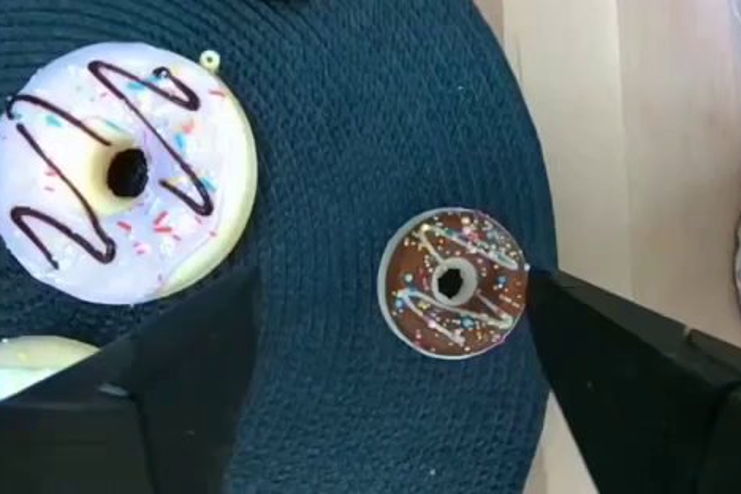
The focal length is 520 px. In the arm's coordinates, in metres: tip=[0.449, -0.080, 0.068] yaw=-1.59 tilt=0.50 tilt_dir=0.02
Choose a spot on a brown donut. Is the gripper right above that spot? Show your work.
Brown donut: at (452, 279)
Spot straight below the gripper: (392, 289)
Error right in the picture ≈ 0.019 m
Error up in the picture ≈ 0.003 m
Picture right, in the arm's axes = (cos(yaw), sin(yaw)) = (cos(-1.59), sin(-1.59)) = (-0.019, -1.000)
Picture up, in the arm's axes = (-sin(yaw), cos(yaw)) = (1.000, -0.019)
Move = error right × picture right + error up × picture up = 0.019 × (-0.019, -1.000) + 0.003 × (1.000, -0.019) = (0.003, -0.019) m
Target = tip + move = (0.449, -0.080) + (0.003, -0.019) = (0.452, -0.099) m
Distance to move = √(0.003² + (-0.019)²) = 0.019 m
Lined up (within 0.02 m)? 0.019 < 0.02, so yes
